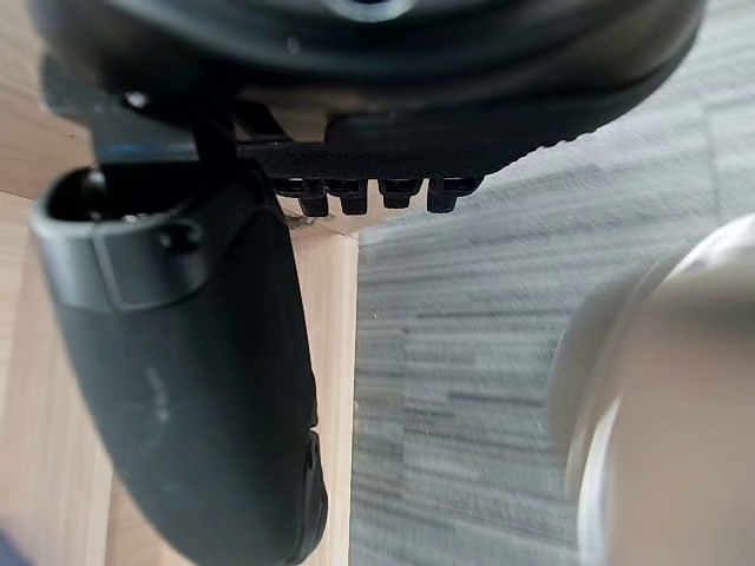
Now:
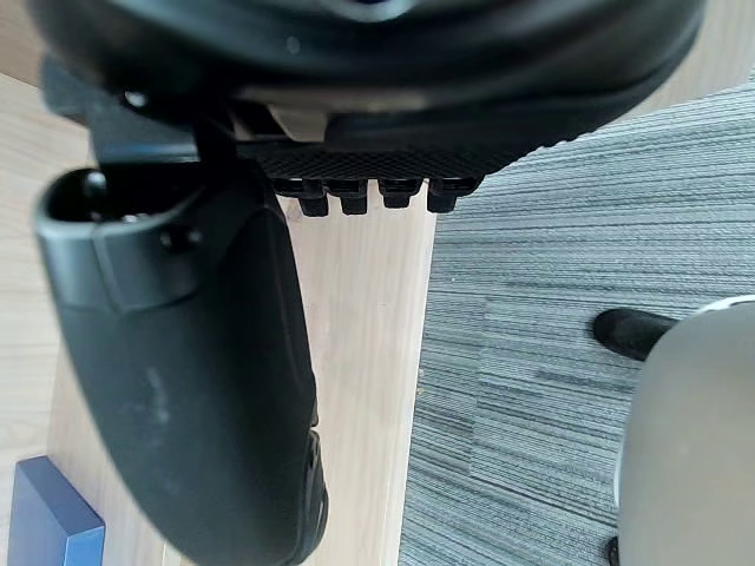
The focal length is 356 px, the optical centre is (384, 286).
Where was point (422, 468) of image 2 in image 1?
[362, 499]
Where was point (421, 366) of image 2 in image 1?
[356, 399]
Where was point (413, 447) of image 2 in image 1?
[353, 480]
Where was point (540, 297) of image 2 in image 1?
[445, 326]
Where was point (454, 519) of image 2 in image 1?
[393, 545]
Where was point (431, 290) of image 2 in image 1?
[358, 328]
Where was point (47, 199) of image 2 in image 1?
on the gripper
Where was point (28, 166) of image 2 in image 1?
out of view
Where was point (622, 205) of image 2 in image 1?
[499, 241]
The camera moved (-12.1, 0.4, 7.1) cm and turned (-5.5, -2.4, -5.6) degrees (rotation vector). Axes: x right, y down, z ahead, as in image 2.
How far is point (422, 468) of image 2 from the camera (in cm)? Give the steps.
Same point in image 1: (362, 499)
Lens distortion: small
Without the rotation = (362, 499) rotated by (5.5, 2.4, 5.6) degrees = (360, 452)
Parallax in x = 360 − 422 = -62 px
Pixels from centre = 360 − 384 = -24 px
Depth = (focal length × move right − pixels from centre × move ahead) ÷ parallax = (356 × (-12.1) − (-24) × 7.1) ÷ (-62) = (-4307.6 − (-170.4)) ÷ (-62) = -4137.2 ÷ (-62) = 66.7 cm
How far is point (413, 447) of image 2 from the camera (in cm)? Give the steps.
Same point in image 1: (353, 480)
Lens distortion: small
Without the rotation = (353, 480) rotated by (5.5, 2.4, 5.6) degrees = (353, 434)
Parallax in x = 353 − 413 = -60 px
Pixels from centre = 353 − 384 = -31 px
Depth = (focal length × move right − pixels from centre × move ahead) ÷ parallax = (356 × (-12.1) − (-31) × 7.1) ÷ (-60) = (-4307.6 − (-220.1)) ÷ (-60) = -4087.5 ÷ (-60) = 68.1 cm
